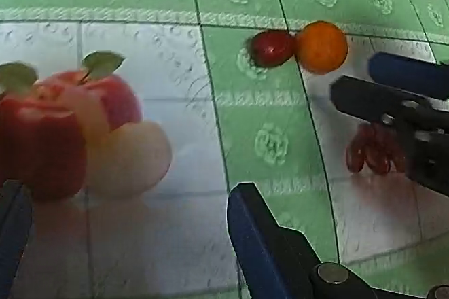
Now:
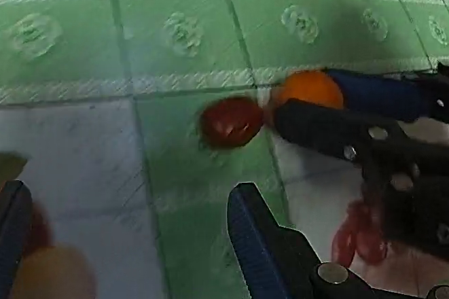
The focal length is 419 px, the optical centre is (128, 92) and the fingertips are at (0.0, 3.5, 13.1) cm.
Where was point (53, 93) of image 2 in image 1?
[143, 16]
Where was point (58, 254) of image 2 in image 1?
[143, 128]
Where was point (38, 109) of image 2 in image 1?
[131, 26]
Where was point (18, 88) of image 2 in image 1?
[116, 10]
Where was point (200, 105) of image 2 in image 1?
[249, 36]
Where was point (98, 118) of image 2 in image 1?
[175, 36]
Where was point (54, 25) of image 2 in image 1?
out of view
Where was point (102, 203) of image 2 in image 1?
[178, 93]
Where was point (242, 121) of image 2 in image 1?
[280, 46]
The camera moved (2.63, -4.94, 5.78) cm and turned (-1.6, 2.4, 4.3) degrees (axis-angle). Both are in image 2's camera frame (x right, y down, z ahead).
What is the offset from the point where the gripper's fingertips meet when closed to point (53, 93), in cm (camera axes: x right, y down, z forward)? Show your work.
Same point in image 1: (143, 16)
Lens distortion: small
Without the rotation = (143, 16) rotated by (1.6, -2.4, -4.3) degrees = (119, 4)
Disparity in y = 4 - 93 = -89 px
Pixels from centre = 4 - 92 = -88 px
Depth = (focal length · move down - pixels from centre · move ahead) / disparity = (419 · (-4.94) - (-88) · 5.78) / (-89) = (-2069.86 - (-508.64)) / (-89) = -1561.22 / (-89) = 17.5 cm
Right of the camera = (x - centre x) · depth / focal length = (53 - 128) · 17.5 / 419 = -3.1 cm
Down from the camera = (y - centre y) · depth / focal length = (93 - 92) · 17.5 / 419 = 0.0 cm
From the fingertips = (right, down, depth) - fingertips = (-3.1, 0.0, 17.5) - (0.0, 3.5, 13.1) = (-3.1, -3.5, 4.4) cm
Between the fingers? no
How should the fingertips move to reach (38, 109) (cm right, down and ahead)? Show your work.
Same point in image 1: (131, 26)
Lens distortion: small
Without the rotation = (131, 26) rotated by (1.6, -2.4, -4.3) degrees = (108, 15)
Disparity in y = 15 - 109 = -94 px
Pixels from centre = 15 - 92 = -77 px
Depth = (focal length · move down - pixels from centre · move ahead) / disparity = (419 · (-4.94) - (-77) · 5.78) / (-94) = (-2069.86 - (-445.06)) / (-94) = -1624.8 / (-94) = 17.3 cm
Right of the camera = (x - centre x) · depth / focal length = (38 - 128) · 17.3 / 419 = -3.7 cm
Down from the camera = (y - centre y) · depth / focal length = (109 - 92) · 17.3 / 419 = 0.7 cm
From the fingertips = (right, down, depth) - fingertips = (-3.7, 0.7, 17.3) - (0.0, 3.5, 13.1) = (-3.7, -2.8, 4.2) cm
Between the fingers? no
